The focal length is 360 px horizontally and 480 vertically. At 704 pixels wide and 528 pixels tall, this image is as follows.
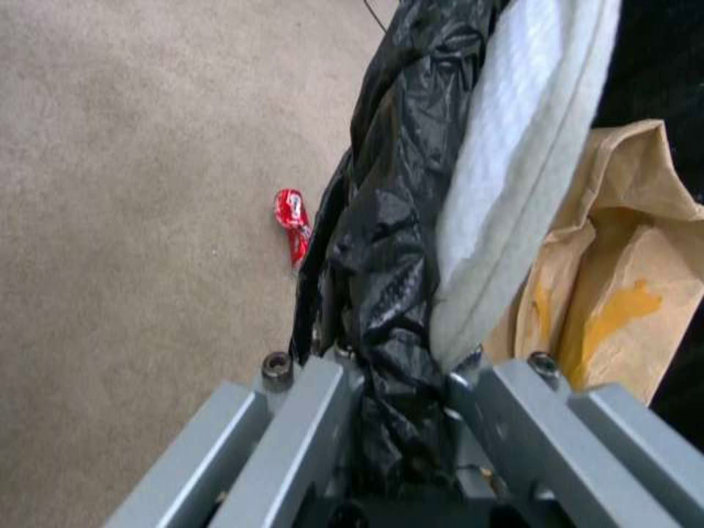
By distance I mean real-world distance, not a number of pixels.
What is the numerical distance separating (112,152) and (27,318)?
0.812ft

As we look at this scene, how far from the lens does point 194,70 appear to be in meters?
0.787

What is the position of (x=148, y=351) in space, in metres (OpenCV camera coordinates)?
(-0.281, 0.092, 0.490)

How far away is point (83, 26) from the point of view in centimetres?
69.2

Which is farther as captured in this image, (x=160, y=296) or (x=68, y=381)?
(x=160, y=296)

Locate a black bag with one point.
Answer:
[388, 220]

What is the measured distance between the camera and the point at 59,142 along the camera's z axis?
1.849 ft

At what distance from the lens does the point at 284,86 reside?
3.037ft

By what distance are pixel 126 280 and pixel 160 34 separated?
487 mm

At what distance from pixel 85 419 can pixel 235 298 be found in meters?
0.229

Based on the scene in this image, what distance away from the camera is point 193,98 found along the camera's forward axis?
748mm

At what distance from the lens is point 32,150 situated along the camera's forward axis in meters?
0.538

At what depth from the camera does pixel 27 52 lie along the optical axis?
608 mm

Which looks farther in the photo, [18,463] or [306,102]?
[306,102]

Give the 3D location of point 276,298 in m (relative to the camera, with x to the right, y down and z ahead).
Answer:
(-0.133, 0.047, 0.626)

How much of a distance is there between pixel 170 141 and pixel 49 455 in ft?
1.412

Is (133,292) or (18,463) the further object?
(133,292)

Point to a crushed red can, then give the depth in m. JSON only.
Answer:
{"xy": [292, 220], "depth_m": 0.677}

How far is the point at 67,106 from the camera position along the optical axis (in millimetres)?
597
